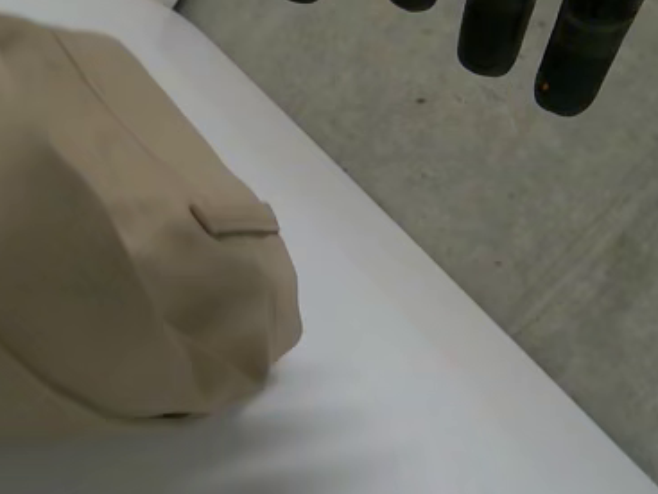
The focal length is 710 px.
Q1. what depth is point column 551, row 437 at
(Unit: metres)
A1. 0.492 metres, roughly.

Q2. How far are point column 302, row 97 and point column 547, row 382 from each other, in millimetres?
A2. 383 millimetres

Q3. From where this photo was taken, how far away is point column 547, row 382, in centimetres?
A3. Point column 547, row 382 sits about 57.4 centimetres away.

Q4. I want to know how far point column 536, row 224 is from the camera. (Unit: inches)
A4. Around 23.9 inches.

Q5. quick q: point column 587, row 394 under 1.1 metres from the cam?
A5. Yes.

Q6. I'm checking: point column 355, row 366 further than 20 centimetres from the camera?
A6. Yes.

